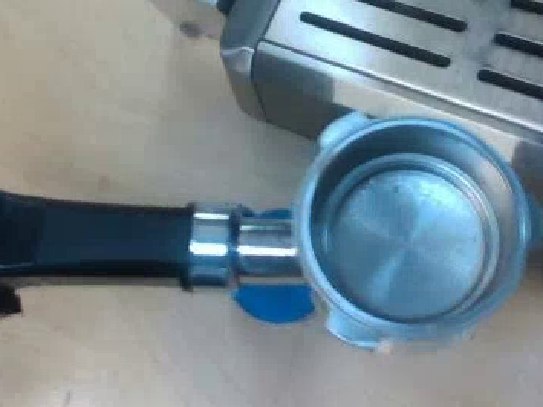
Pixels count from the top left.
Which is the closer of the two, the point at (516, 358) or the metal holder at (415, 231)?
metal holder at (415, 231)
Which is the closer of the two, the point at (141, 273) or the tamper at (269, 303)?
point at (141, 273)
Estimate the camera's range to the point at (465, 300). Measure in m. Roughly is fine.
0.24
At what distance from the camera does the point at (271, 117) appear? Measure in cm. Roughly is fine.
42
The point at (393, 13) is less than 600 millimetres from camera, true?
yes
